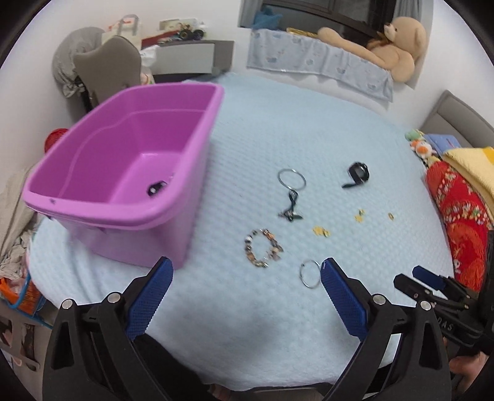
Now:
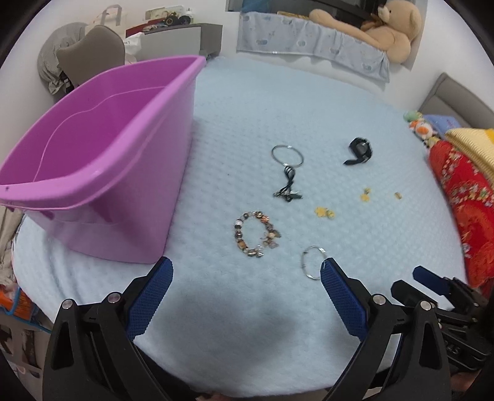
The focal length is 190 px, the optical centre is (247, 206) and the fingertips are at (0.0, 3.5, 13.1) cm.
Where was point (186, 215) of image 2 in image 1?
[204, 229]
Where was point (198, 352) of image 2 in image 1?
[212, 344]
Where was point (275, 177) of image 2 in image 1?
[280, 199]
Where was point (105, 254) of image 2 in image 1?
[131, 260]
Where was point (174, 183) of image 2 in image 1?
[194, 200]
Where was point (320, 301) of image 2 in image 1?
[314, 306]
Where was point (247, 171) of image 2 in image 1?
[256, 192]
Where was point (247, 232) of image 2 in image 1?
[255, 246]
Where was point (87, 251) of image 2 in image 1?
[112, 256]
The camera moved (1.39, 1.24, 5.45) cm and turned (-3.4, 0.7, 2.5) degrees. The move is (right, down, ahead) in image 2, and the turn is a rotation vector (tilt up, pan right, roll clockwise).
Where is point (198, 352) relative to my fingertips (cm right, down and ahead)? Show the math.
Same point in image 1: (212, 344)
Lens distortion: too large to triangulate
Depth by eye ~ 17.0 cm
Right of the camera ~ -5.7 cm
Down from the camera ~ 17.2 cm
From the fingertips = (right, down, depth) - fingertips = (-5.7, 17.2, 17.0) - (0.0, 3.5, 13.1) = (-5.7, 13.7, 3.9) cm
Between the fingers? no
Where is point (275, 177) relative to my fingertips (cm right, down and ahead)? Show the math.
Same point in image 1: (280, 199)
Lens distortion: small
Without the rotation = (280, 199) rotated by (3.4, -0.7, -2.5) degrees = (277, 186)
Shift in y = 186 - 177 = 9 px, too small to triangulate
Depth by eye ~ 34.8 cm
Right of the camera = (x - centre x) * depth / focal length = (275 - 247) * 34.8 / 190 = 5.1 cm
Down from the camera = (y - centre y) * depth / focal length = (177 - 206) * 34.8 / 190 = -5.3 cm
From the fingertips = (right, down, depth) - fingertips = (5.1, -5.3, 34.8) - (0.0, 3.5, 13.1) = (5.1, -8.8, 21.7) cm
Between the fingers? no
